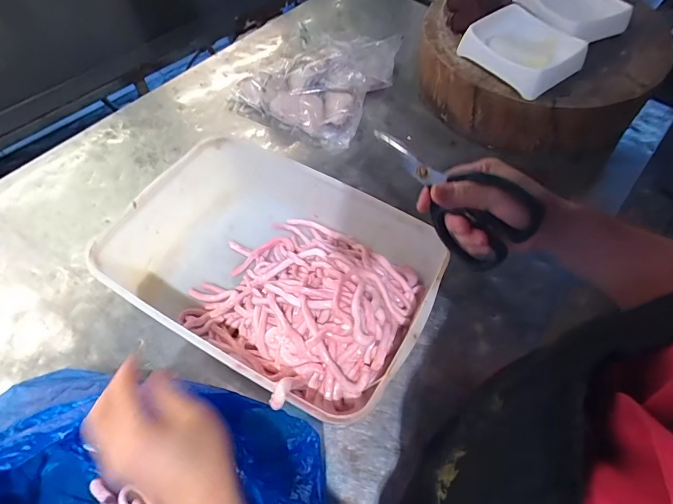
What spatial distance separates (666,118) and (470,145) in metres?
0.370

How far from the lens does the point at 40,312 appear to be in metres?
0.543

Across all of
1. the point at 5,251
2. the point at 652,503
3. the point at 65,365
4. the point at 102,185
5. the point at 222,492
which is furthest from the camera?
the point at 102,185

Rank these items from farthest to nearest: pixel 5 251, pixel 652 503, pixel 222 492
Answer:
pixel 5 251 > pixel 222 492 > pixel 652 503

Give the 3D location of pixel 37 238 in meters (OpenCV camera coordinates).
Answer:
(-0.437, -0.019, 0.599)

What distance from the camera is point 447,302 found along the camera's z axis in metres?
0.562

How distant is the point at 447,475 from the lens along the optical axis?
0.271 meters

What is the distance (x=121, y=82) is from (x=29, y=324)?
0.783 meters

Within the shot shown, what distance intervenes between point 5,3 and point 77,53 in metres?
0.188

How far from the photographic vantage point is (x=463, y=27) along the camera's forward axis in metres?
0.690

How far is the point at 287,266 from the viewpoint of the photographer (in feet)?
1.812

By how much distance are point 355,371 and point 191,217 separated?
13.07 inches

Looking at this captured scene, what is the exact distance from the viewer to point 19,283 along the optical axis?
563mm

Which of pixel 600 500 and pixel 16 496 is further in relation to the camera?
pixel 16 496

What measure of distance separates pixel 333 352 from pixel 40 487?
0.344 meters

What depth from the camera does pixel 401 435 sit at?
18.48 inches

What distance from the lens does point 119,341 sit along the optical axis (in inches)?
20.69

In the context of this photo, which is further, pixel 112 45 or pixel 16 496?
pixel 112 45

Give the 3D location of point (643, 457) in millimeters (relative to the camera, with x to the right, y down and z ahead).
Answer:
(135, 90, 180)

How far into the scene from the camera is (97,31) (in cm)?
119.2

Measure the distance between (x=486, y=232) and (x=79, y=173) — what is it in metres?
0.634

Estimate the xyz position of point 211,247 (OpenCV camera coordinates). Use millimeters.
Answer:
(-180, -7, 589)
